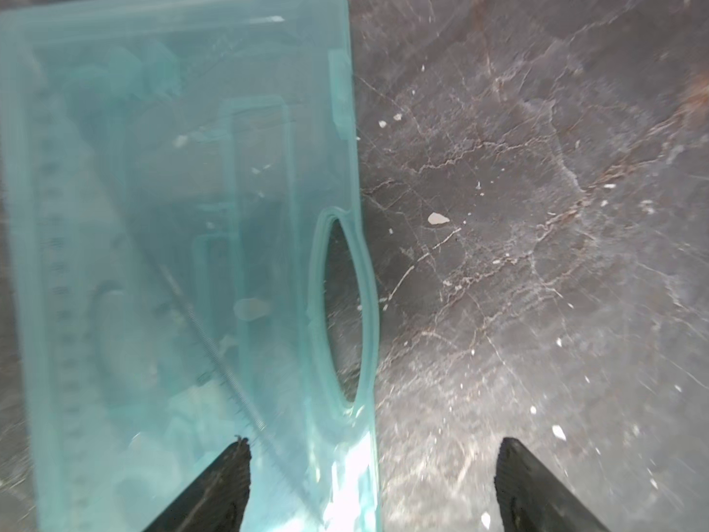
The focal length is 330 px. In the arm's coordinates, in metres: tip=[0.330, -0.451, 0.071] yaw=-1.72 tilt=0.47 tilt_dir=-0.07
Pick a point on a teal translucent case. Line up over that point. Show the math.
Teal translucent case: pixel (178, 112)
Going straight down, the gripper lands at: (378, 398)
Gap right in the image ≈ -0.091 m
Gap up in the image ≈ 0.123 m
Image right, in the arm's axes = (cos(yaw), sin(yaw)) = (cos(-1.72), sin(-1.72)) = (-0.149, -0.989)
Image up, in the arm's axes = (-sin(yaw), cos(yaw)) = (0.989, -0.149)
Move = gap right · image right + gap up · image up = -0.091 · (-0.149, -0.989) + 0.123 · (0.989, -0.149) = (0.135, 0.072) m
Goal = tip + move = (0.330, -0.451) + (0.135, 0.072) = (0.465, -0.379) m
Length of the move = √(0.135² + 0.072²) = 0.153 m
Lined up before moving (within 0.02 m)? 0.153 ≥ 0.02, so no
